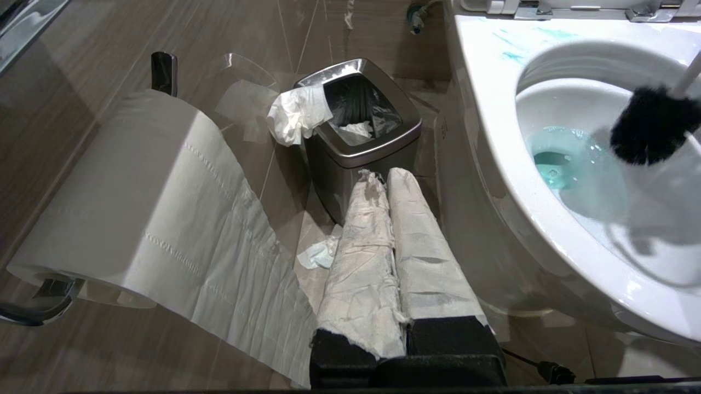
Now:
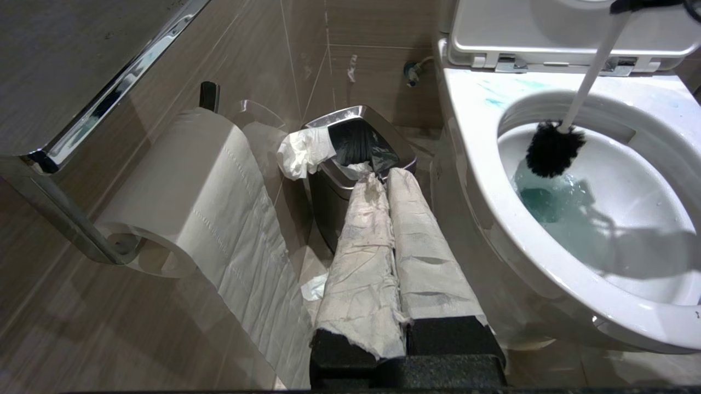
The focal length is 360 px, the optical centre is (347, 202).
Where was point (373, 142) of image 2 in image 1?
[373, 100]
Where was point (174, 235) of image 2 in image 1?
[119, 274]
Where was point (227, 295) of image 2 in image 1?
[204, 319]
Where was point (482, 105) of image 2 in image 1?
[499, 60]
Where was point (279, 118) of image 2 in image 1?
[269, 74]
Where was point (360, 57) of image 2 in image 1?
[358, 1]
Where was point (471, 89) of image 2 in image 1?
[486, 40]
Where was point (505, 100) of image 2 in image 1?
[525, 54]
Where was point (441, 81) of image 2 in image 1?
[449, 28]
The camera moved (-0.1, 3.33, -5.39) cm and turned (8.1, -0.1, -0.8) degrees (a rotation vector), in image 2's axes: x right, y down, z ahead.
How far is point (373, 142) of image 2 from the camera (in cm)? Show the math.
Same point in image 1: (373, 100)
Lens distortion: small
With the camera's turn undone = (373, 100) rotated by (-8.1, 0.1, 0.8) degrees = (374, 154)
Parallax in y = 154 − 142 = 12 px
Pixels from centre = 154 − 202 = -48 px
Depth = (focal length × move down − pixels from centre × move ahead) / parallax = (360 × 3.33 − (-48) × (-5.39)) / 12 = (1198.8 − 258.72) / 12 = 940.08 / 12 = 78.3 cm
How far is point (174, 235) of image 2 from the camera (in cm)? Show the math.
Same point in image 1: (119, 274)
Lens distortion: small
With the camera's turn undone = (119, 274) rotated by (-8.1, 0.1, 0.8) degrees = (110, 325)
Parallax in y = 325 − 235 = 90 px
Pixels from centre = 325 − 202 = 123 px
Depth = (focal length × move down − pixels from centre × move ahead) / parallax = (360 × 3.33 − 123 × (-5.39)) / 90 = (1198.8 − (-662.97)) / 90 = 1861.77 / 90 = 20.7 cm
